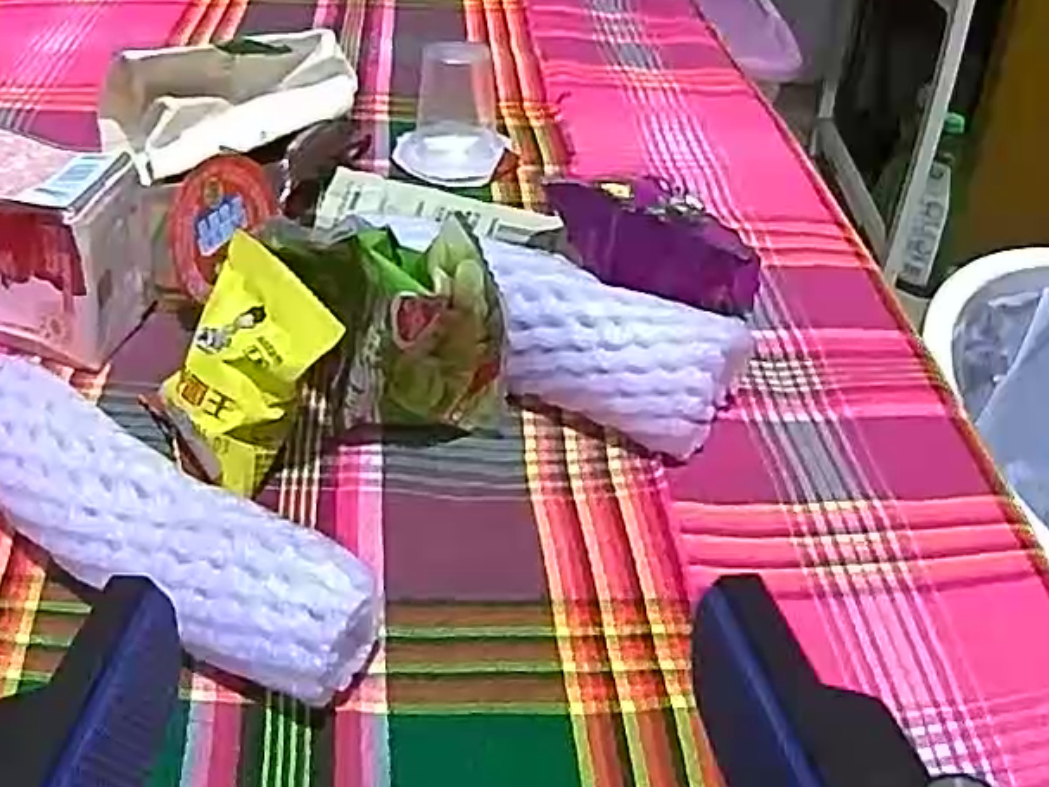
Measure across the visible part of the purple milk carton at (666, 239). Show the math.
Physical span ≈ 6.2 cm
Edges: (551, 208), (759, 265)
Span in pixels = √((759 - 551)² + (265 - 208)²) = 216 px
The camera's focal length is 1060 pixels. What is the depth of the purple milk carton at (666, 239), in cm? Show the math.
Depth = focal length · physical span / span in pixels = 1060 · 6.2 / 216 = 30.4 cm
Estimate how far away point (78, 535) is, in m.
0.204
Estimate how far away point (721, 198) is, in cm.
38.4
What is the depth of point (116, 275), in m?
0.277
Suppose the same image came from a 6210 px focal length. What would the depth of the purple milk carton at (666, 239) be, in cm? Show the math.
Depth = focal length · physical span / span in pixels = 6210 · 6.2 / 216 = 178.2 cm
